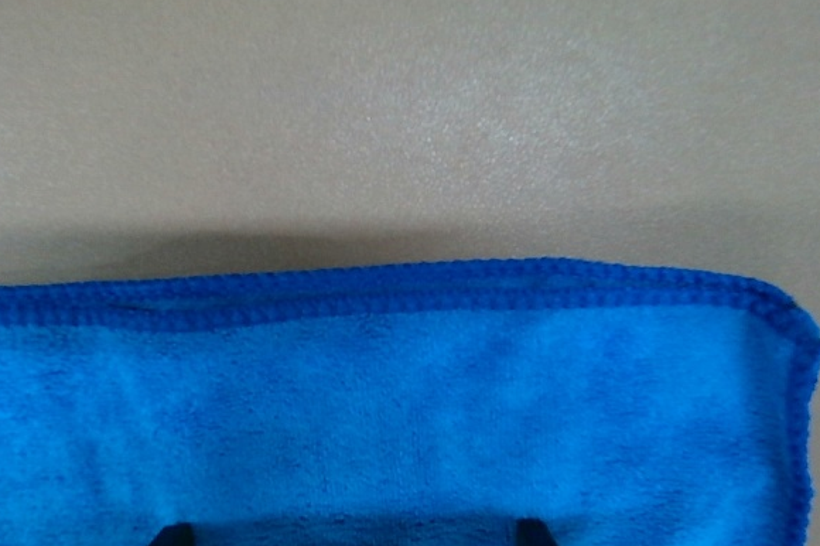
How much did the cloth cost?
I can't tell what the cloth cost from a photo.
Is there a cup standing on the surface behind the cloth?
No, there is no cup on the surface in view.
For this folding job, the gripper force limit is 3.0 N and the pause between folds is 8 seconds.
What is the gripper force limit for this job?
The gripper force limit is 3.0 N.
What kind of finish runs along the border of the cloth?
Ridged, darker blue stitching
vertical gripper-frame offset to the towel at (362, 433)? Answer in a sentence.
Relative to where the jaws point in the wrist view, the towel at (362, 433) is 0.036 metres up.
